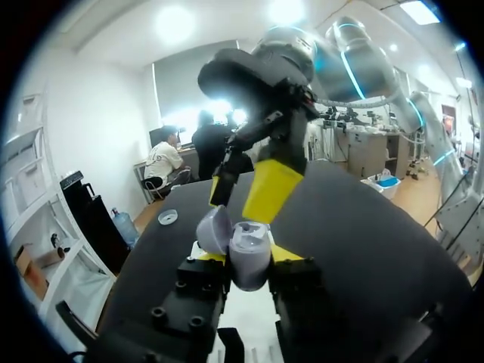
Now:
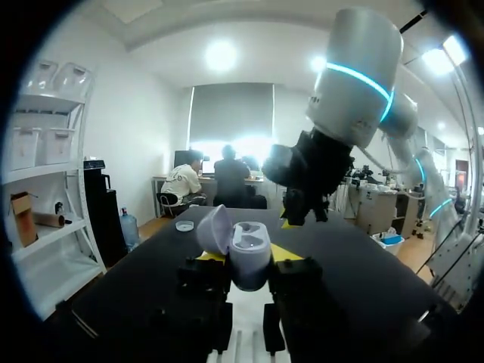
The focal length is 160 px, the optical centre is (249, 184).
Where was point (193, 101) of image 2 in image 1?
[156, 77]
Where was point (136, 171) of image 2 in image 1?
[115, 166]
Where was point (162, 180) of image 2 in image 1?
[143, 165]
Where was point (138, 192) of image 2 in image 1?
[123, 186]
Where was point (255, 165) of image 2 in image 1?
[234, 123]
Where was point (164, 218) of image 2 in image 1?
[156, 202]
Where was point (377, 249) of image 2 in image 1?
[387, 206]
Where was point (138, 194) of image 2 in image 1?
[123, 188]
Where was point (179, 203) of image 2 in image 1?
[165, 183]
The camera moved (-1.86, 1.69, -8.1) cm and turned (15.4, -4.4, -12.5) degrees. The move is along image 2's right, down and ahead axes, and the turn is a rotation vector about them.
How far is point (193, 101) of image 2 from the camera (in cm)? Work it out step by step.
In image 1: (156, 77)
Lens distortion: too large to triangulate
Depth ≈ 265.7 cm
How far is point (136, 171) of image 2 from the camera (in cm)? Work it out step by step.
In image 1: (115, 166)
Lens distortion: too large to triangulate
Depth ≈ 181.9 cm
